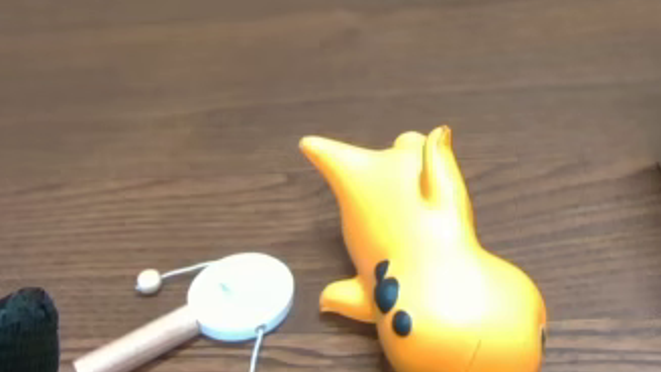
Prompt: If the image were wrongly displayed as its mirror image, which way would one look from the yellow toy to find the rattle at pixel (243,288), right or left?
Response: right

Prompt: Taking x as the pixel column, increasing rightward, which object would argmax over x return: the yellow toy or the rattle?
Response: the yellow toy

